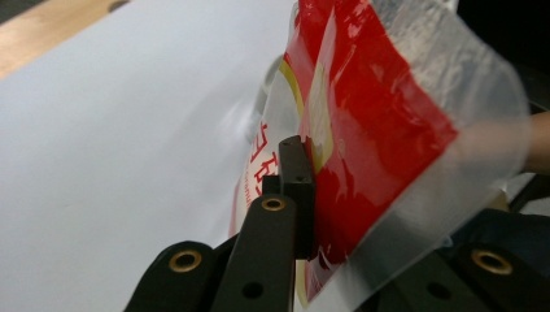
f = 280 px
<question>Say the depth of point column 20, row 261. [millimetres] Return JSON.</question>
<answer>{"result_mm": 252}</answer>
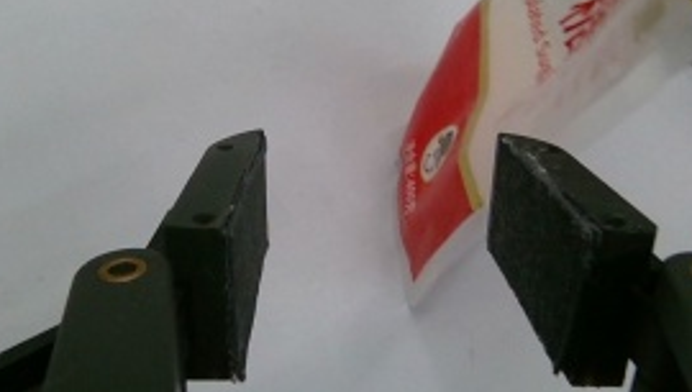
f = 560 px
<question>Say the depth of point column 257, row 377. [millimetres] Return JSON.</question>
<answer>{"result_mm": 176}</answer>
